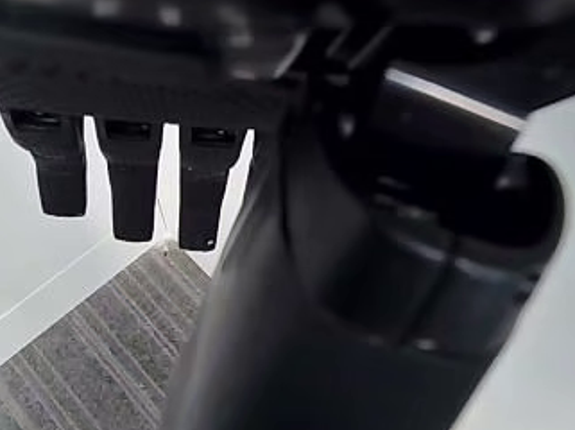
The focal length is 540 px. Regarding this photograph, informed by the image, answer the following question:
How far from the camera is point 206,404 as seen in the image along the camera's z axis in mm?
65

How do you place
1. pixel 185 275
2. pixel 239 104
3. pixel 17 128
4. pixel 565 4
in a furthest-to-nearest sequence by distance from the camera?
pixel 185 275 > pixel 17 128 > pixel 239 104 > pixel 565 4

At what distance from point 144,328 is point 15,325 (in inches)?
6.26

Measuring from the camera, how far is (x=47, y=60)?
58mm

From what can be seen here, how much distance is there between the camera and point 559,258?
0.607 feet

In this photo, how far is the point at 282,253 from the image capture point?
59mm

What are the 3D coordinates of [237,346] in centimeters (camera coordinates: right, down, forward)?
(-0.6, 1.6, 6.3)

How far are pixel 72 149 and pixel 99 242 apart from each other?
58.8 cm

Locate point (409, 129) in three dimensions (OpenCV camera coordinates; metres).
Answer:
(0.012, -0.008, 0.056)

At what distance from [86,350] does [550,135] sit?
61.4 centimetres

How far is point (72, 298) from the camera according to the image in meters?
0.665

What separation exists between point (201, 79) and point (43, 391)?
66.4 centimetres

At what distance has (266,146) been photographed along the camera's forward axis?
6.8 centimetres

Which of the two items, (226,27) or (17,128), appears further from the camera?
(17,128)

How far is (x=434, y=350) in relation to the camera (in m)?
0.055

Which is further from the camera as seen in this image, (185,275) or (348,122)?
(185,275)

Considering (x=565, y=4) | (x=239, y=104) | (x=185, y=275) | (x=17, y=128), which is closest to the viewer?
(x=565, y=4)

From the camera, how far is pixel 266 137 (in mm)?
73

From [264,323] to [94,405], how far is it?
2.082 feet

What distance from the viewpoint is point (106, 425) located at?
0.604m

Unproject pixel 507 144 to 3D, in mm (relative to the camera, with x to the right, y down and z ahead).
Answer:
(21, -7, 56)

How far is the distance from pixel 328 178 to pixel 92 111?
0.043 metres
